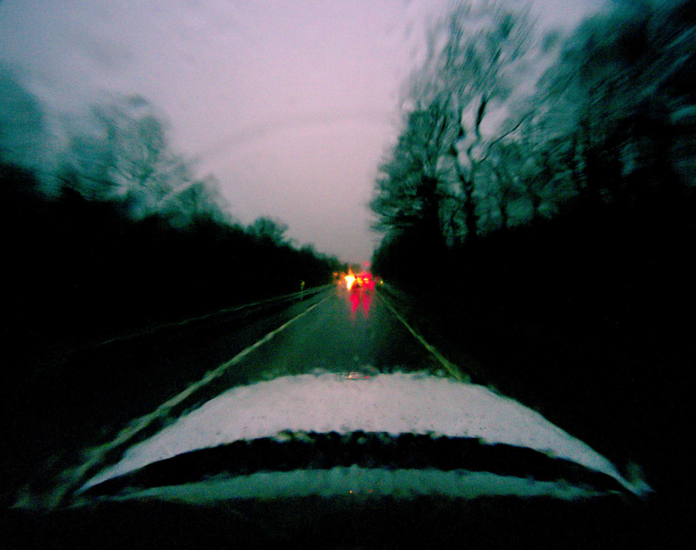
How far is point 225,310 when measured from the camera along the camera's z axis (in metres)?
11.8

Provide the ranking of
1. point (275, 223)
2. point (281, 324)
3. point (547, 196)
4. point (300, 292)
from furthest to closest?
point (275, 223), point (300, 292), point (547, 196), point (281, 324)

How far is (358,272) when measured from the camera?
24885mm

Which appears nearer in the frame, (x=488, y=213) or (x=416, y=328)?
(x=416, y=328)

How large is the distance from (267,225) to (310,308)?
31172mm

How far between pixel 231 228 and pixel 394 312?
2723 cm

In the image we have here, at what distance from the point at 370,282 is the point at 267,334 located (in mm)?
18582

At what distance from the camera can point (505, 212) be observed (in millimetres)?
12898

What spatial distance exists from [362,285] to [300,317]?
50.0 ft

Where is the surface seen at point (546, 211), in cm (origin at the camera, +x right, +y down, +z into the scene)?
(935, -296, 1255)

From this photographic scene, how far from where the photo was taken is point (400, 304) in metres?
13.3

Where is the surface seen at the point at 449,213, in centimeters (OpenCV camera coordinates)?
(768, -474, 2069)

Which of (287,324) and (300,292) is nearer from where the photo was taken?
(287,324)

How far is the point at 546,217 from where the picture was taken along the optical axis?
11239mm

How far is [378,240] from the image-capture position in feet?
108

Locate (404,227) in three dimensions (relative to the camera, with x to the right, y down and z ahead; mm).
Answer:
(6300, -5598, 31982)

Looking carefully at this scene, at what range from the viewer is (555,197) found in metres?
11.4

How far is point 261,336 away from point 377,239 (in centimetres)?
2724

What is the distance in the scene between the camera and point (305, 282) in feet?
99.7

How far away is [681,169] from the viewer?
19.6ft

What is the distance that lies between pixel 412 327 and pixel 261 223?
3718 cm

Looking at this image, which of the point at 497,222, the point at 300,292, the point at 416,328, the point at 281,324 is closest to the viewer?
the point at 416,328

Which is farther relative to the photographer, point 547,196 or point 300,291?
point 300,291
